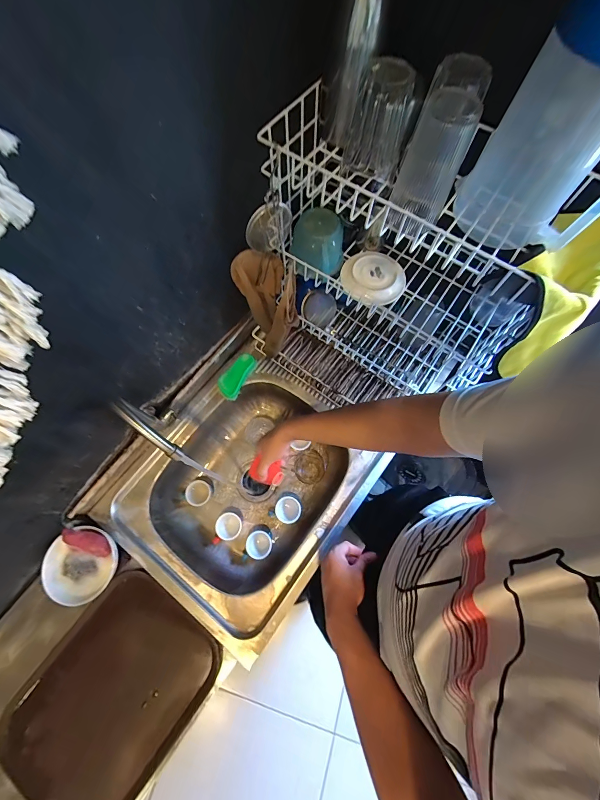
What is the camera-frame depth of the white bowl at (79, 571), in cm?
69.1
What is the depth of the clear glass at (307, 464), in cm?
85.3
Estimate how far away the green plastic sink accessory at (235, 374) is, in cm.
80.7
